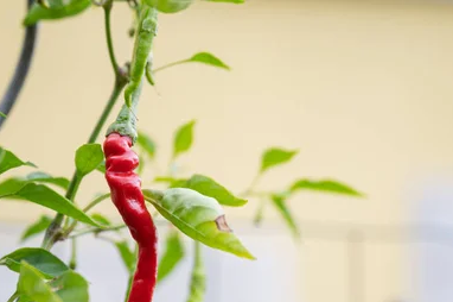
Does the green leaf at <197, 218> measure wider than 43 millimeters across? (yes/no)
No.
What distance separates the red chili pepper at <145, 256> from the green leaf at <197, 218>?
The distance is about 47 millimeters.
